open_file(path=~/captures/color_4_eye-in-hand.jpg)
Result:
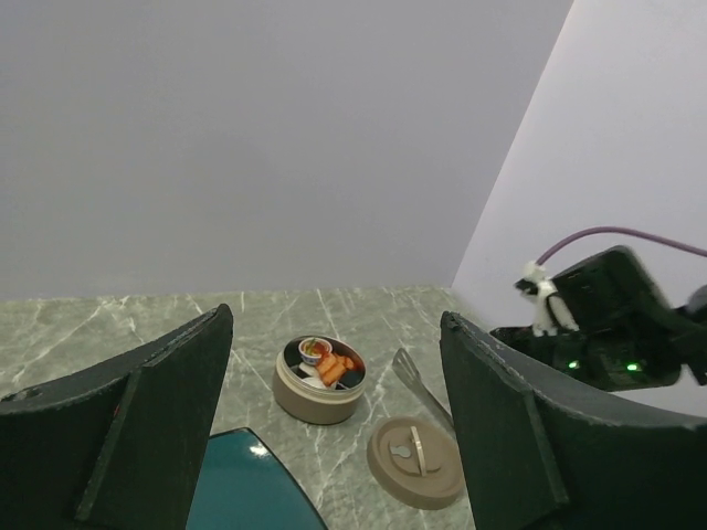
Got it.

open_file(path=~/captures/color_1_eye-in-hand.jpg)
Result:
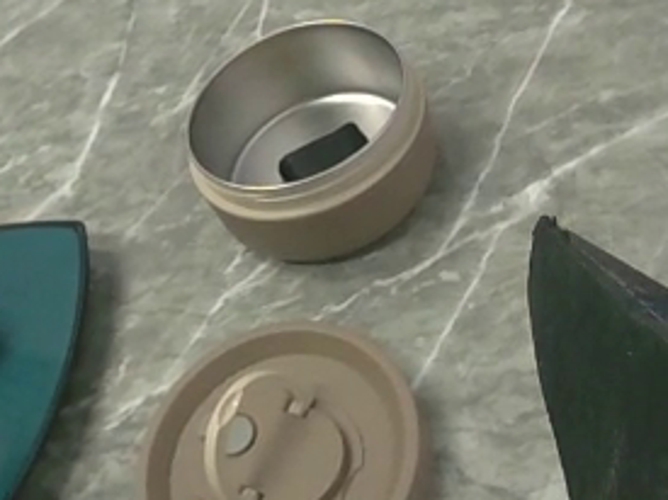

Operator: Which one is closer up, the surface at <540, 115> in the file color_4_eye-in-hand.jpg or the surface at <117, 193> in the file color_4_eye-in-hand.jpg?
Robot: The surface at <117, 193> in the file color_4_eye-in-hand.jpg.
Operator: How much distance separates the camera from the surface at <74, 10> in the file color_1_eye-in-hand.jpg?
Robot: Roughly 66.0 cm.
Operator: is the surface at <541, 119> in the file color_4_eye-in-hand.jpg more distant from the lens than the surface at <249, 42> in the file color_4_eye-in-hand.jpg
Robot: Yes.
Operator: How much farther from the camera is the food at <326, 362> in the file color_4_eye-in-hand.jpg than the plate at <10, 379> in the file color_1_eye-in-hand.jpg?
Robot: 9.2 cm.
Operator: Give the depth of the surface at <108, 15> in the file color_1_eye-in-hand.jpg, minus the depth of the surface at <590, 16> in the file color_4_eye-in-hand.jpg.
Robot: -13.3 cm.
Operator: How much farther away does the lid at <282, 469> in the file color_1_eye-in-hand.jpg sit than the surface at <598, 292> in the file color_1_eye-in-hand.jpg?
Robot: Roughly 25.2 cm.
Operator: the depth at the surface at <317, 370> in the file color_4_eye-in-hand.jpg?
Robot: Roughly 53.2 cm.
